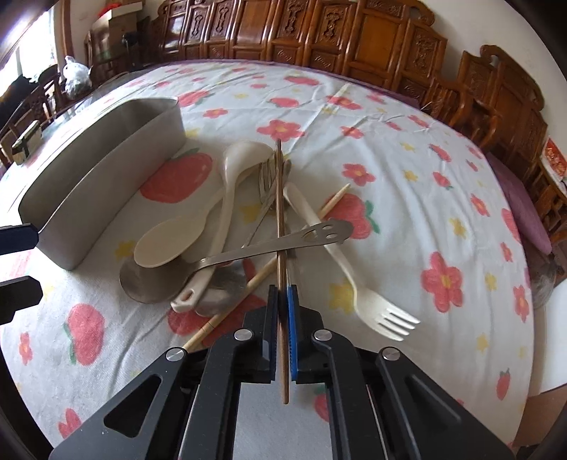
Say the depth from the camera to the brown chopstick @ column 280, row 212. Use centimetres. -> 16.0 centimetres
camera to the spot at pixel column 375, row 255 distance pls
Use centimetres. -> 15.8 centimetres
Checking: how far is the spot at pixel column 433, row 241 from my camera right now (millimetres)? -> 171 millimetres
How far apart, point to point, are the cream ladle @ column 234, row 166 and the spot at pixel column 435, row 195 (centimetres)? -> 22.5 centimetres
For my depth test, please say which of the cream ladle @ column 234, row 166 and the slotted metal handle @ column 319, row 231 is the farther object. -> the cream ladle
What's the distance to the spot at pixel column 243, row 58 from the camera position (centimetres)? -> 95.9 centimetres
